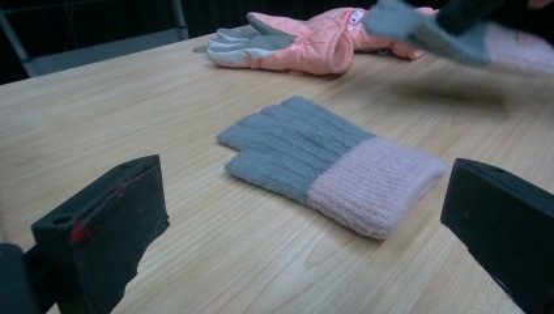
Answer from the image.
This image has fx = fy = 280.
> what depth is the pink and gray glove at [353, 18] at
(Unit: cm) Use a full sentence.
Looking through the camera, the pink and gray glove at [353, 18] is about 40.9 centimeters away.
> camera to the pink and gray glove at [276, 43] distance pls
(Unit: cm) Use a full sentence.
The pink and gray glove at [276, 43] appears at a camera distance of 35.5 centimeters.
